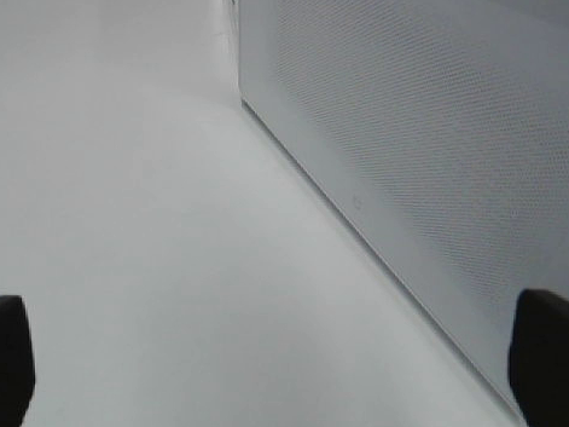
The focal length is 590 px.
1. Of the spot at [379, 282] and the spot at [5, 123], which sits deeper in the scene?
The spot at [5, 123].
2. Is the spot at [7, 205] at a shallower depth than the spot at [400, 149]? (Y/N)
N.
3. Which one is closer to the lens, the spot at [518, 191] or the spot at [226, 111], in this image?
The spot at [518, 191].
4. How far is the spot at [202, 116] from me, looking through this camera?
About 528 millimetres.
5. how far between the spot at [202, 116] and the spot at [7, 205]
About 175 millimetres.
